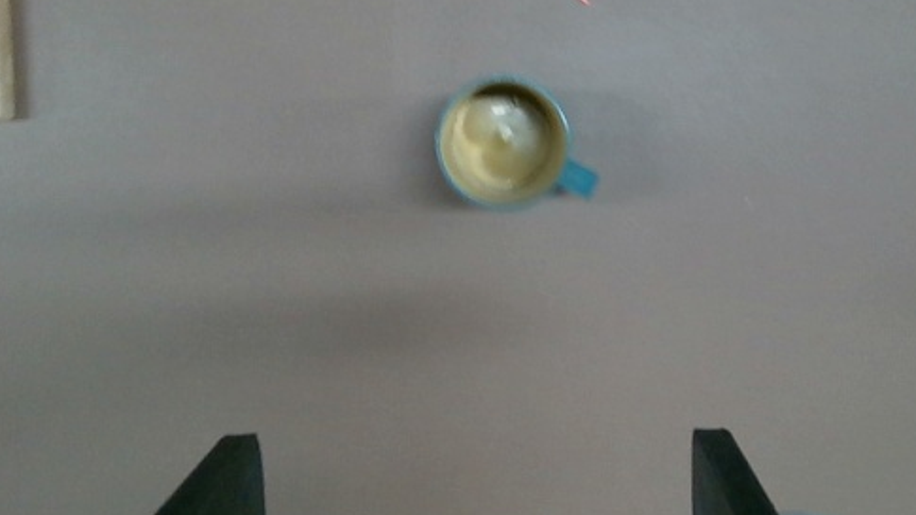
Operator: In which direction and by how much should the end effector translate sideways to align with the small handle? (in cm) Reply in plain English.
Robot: Compared with the fingertips, the small handle sits off to the side by 5.2cm right.
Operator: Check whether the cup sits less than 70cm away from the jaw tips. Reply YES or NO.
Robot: YES
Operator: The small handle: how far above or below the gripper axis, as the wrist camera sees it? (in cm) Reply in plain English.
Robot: In the gripper's frame, the small handle's up/down displacement from the approach line is 1.6cm up.
